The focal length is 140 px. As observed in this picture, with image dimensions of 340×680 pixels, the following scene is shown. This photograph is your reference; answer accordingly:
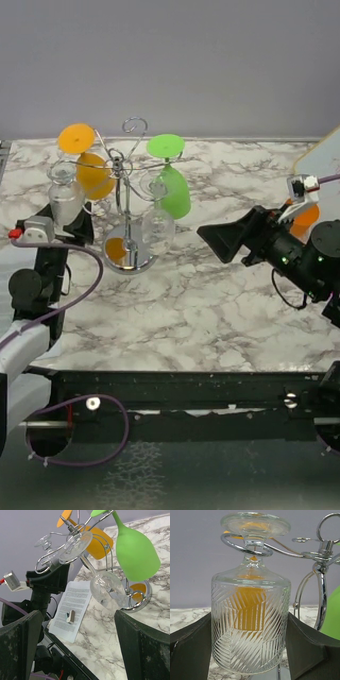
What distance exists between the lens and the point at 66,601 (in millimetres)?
751

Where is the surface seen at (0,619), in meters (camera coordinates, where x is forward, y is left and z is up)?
(0.658, 0.411, -0.117)

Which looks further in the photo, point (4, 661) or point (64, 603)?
point (64, 603)

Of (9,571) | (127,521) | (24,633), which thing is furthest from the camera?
(127,521)

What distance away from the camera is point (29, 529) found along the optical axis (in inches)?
25.85

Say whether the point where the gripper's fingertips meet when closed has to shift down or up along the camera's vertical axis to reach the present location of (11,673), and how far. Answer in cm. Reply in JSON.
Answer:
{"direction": "down", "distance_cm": 3.0}

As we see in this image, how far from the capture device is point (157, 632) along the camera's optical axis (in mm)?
86

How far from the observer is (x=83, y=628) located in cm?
60.1

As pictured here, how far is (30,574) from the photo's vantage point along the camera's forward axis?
14.59 inches

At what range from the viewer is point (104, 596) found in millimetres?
305

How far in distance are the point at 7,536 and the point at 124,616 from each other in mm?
678

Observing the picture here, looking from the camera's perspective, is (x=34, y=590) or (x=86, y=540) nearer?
(x=86, y=540)

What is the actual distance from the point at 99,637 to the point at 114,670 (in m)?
0.126

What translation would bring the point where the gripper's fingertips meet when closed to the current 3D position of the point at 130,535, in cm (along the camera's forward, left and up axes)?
(12.0, -9.7, 13.7)

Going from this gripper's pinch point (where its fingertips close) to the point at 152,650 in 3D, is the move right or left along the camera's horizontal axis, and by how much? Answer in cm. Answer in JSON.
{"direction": "right", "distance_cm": 4.1}

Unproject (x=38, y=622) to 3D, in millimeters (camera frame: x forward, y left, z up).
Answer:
(136, 46, -27)

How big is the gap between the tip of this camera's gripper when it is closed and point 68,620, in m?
0.511

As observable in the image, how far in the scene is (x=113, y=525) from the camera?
2.720ft

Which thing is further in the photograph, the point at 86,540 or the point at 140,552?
the point at 140,552

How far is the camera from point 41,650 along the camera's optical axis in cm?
50.7

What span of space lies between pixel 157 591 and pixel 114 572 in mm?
221

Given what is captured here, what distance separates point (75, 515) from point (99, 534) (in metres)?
0.470

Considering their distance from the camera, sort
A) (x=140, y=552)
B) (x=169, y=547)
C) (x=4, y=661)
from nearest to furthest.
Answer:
(x=4, y=661) < (x=140, y=552) < (x=169, y=547)

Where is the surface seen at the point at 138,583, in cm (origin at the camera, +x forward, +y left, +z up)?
(50.2, -19.4, 4.0)

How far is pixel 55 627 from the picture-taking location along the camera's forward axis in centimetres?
71.9

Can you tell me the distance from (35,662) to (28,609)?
0.197 metres

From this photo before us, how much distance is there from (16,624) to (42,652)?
1.493 ft
